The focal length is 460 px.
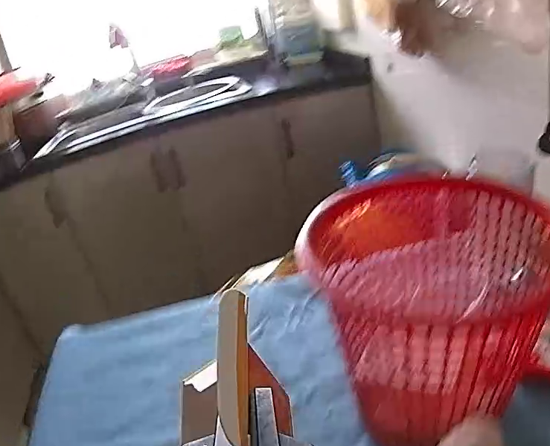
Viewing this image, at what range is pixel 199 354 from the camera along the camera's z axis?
1.652 feet

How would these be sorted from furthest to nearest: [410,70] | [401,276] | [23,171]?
1. [23,171]
2. [410,70]
3. [401,276]

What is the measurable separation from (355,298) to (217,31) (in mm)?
1790

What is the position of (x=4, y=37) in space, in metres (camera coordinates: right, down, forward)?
(-1.139, -0.850, 1.622)

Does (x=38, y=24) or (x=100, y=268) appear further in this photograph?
(x=38, y=24)

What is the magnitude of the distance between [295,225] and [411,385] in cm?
129.1

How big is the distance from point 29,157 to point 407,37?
122.9 centimetres

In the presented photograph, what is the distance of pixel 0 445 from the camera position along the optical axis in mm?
1089

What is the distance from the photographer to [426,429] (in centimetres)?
31.3

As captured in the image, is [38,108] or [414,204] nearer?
[414,204]

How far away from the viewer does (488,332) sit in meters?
0.241

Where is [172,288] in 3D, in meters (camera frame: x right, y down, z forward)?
(-0.364, 0.231, 1.586)

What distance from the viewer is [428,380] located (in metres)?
0.279

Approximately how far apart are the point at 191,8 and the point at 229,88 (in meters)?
0.531

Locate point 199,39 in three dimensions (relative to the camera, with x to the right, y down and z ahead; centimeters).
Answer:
(-30.6, -78.2, 180.8)

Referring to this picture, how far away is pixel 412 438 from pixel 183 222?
124.7 centimetres

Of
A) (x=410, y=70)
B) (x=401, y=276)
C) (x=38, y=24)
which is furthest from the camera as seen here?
(x=38, y=24)

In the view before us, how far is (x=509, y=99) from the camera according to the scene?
76.6 cm

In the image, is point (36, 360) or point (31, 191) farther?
point (36, 360)

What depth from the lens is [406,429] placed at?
0.324 m

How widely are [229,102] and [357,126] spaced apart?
42.5cm

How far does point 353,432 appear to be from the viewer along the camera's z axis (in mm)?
376

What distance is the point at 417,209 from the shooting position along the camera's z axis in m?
0.402
